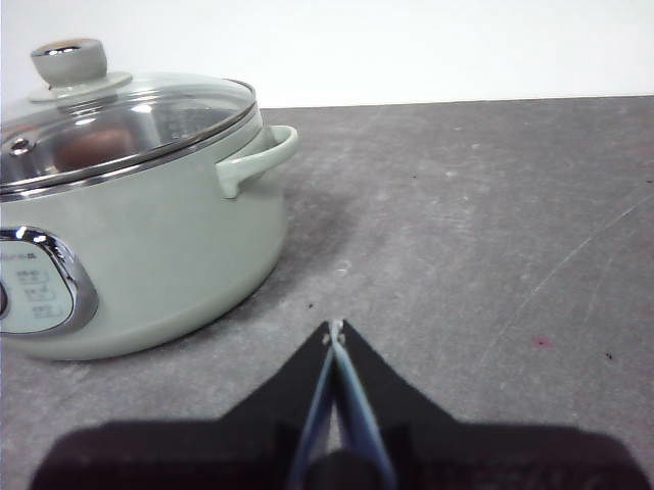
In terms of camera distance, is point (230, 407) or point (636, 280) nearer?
point (230, 407)

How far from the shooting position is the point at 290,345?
315 mm

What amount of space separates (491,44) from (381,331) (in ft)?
1.789

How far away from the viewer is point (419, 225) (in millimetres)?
428

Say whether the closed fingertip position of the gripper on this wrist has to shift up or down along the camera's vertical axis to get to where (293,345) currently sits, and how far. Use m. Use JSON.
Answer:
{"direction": "down", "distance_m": 0.044}

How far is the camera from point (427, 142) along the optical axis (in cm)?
60.5

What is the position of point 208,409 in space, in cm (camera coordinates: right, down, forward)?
(-7.5, 10.0, 27.7)

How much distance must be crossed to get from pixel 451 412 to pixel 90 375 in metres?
0.238

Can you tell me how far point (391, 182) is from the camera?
1.692 feet

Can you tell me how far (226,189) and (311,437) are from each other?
0.229m

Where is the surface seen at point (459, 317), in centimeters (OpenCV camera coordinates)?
(8.5, 5.1, 31.5)

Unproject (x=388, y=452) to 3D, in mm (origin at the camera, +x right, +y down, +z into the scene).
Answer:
(8, 32, 70)

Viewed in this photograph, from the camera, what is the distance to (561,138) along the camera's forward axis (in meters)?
0.554

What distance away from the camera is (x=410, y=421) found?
0.079m

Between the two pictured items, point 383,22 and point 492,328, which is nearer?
point 492,328

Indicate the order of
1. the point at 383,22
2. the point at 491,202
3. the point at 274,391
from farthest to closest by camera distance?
the point at 383,22, the point at 491,202, the point at 274,391

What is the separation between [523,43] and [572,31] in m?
0.063

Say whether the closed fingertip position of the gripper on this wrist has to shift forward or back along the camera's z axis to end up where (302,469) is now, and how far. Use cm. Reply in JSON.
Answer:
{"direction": "back", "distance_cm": 5.2}

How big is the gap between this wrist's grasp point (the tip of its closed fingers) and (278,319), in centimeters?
21.2

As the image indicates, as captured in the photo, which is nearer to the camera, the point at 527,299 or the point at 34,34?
the point at 527,299

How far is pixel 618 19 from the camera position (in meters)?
0.612

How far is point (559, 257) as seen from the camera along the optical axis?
1.171ft

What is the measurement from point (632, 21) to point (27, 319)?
747 mm

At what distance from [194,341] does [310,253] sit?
0.128m

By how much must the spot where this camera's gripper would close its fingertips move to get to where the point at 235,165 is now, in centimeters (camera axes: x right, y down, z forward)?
(-6.2, -7.4, 15.3)

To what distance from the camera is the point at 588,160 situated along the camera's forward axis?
0.493m

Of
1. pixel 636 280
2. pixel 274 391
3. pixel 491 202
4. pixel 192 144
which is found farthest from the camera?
pixel 491 202
